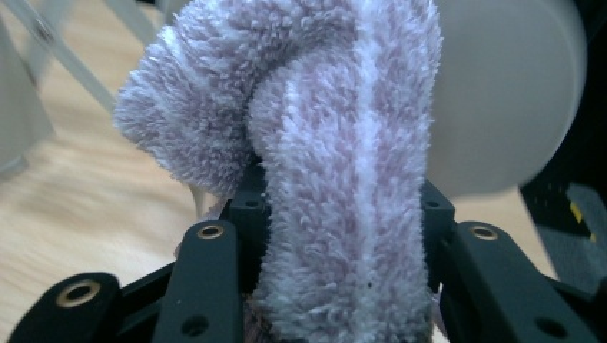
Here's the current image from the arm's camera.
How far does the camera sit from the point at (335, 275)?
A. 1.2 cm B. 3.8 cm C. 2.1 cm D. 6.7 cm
D
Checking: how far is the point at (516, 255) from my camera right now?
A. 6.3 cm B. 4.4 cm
A
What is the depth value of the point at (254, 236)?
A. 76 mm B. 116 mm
A
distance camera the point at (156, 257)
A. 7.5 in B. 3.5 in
A
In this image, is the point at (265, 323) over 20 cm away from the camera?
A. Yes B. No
B
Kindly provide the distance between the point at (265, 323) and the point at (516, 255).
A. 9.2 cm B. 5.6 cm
B
